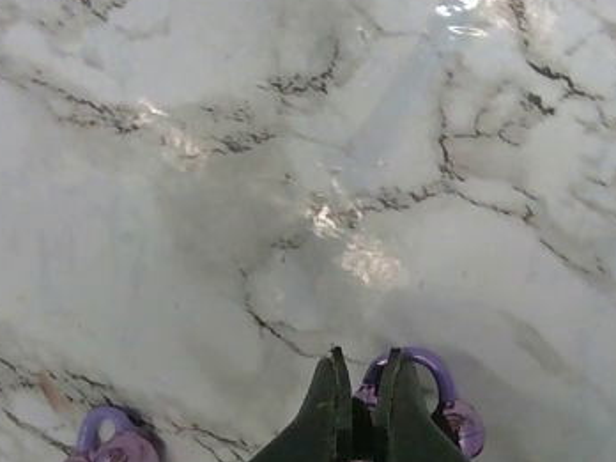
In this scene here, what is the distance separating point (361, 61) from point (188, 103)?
0.045 metres

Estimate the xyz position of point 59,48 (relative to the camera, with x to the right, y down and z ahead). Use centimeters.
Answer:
(-6.1, -4.5, 18.6)

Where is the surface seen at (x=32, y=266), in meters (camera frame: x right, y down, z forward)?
(-0.074, 0.010, 0.200)

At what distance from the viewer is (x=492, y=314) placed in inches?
6.22

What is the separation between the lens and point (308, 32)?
16.3 centimetres

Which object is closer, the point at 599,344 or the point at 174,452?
the point at 599,344

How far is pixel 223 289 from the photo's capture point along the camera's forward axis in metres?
0.181

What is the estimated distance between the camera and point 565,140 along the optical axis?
0.483ft

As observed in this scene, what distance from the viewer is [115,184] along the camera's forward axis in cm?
18.7

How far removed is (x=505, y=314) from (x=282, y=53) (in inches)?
3.13

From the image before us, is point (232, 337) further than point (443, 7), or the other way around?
point (232, 337)

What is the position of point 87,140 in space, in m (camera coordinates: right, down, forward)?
(-0.055, -0.022, 0.188)

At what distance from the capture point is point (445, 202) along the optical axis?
158mm

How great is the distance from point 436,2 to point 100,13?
0.083 metres

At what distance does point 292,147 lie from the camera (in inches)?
6.65

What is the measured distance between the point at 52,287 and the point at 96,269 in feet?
0.051

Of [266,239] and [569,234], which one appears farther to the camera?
[266,239]

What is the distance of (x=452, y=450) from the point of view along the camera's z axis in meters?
0.092

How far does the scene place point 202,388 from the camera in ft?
0.616

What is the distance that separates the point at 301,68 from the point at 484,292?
0.067 metres

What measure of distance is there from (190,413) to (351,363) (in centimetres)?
4.9
